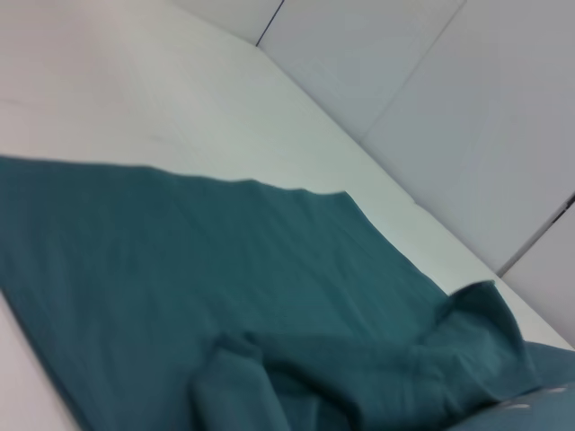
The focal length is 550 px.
### Where along the depth axis is point [325, 57], counting from the camera?
About 1.194 metres from the camera.

### Depth estimate for the pale panelled wall near [468, 99], please.
The camera is 0.990 metres from the pale panelled wall near [468, 99].

### Tell me how far into the scene point [447, 184] sits, measured from the camera.
Looks like 1.006 metres.

